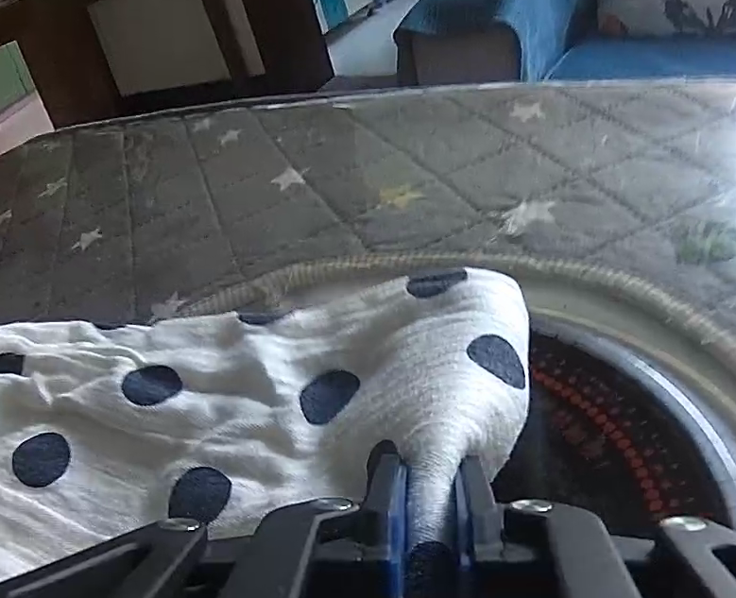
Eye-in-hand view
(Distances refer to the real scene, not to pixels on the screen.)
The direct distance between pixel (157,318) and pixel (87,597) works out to 25.8 centimeters.
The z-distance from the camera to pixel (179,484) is 18.8 centimeters.
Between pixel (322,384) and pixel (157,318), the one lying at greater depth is pixel (157,318).
